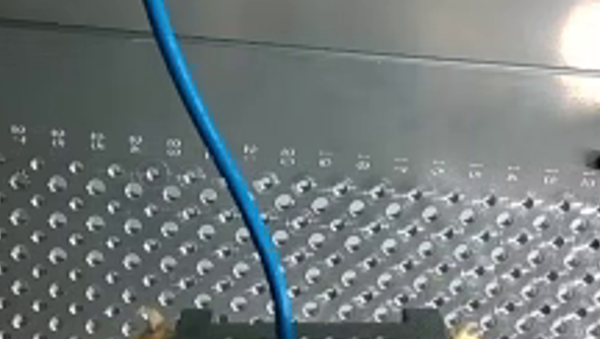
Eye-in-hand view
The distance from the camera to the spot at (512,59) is 17.0 in.
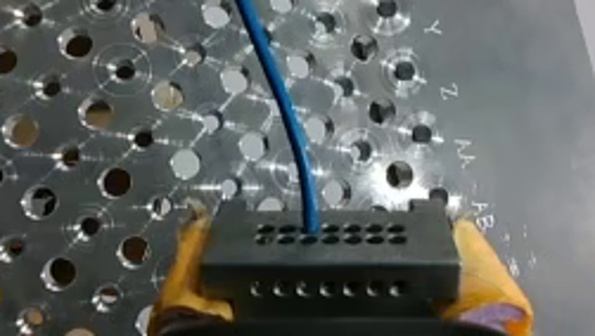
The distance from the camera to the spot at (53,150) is 7.7 in.
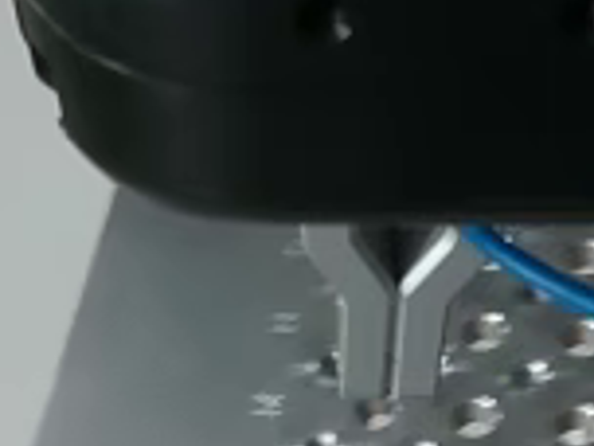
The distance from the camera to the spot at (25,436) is 10.1 in.
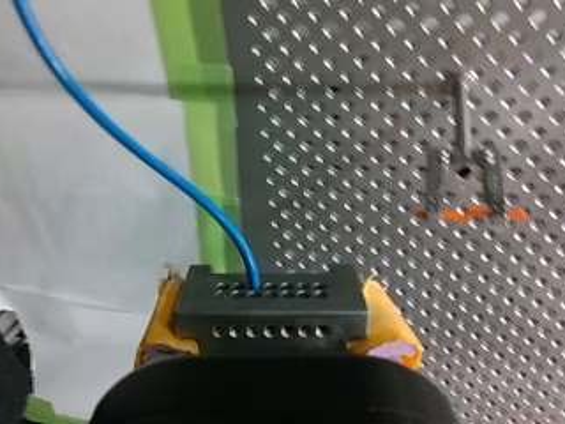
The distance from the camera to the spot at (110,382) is 24.3 in.
